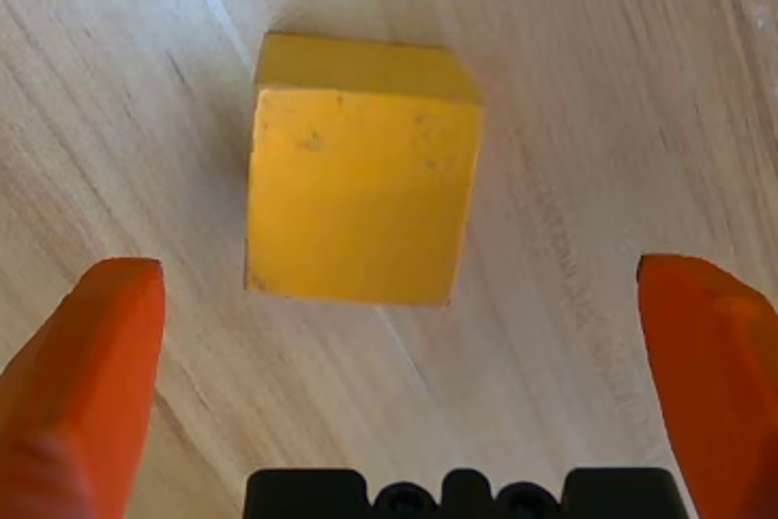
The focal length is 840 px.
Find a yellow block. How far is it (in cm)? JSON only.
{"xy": [367, 125], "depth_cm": 14.1}
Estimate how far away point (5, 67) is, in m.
0.173
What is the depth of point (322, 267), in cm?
15.3
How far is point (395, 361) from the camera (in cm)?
20.8
